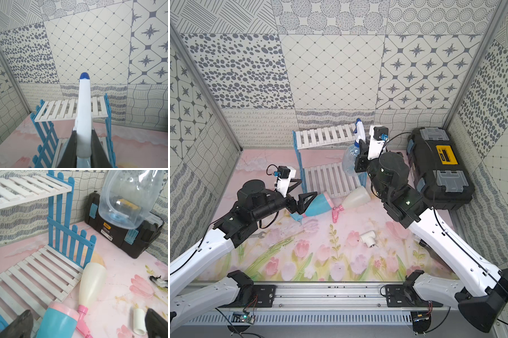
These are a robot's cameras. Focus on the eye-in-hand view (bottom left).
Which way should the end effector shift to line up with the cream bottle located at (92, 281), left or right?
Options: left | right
right
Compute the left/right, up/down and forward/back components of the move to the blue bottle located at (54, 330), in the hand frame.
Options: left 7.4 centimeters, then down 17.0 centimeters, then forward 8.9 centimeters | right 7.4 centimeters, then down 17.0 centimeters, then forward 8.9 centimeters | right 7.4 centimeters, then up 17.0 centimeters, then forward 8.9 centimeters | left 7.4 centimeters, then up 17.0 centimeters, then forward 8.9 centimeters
left 7.4 centimeters, then down 17.0 centimeters, then forward 8.9 centimeters
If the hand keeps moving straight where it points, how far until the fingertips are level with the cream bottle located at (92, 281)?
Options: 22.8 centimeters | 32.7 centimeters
22.8 centimeters
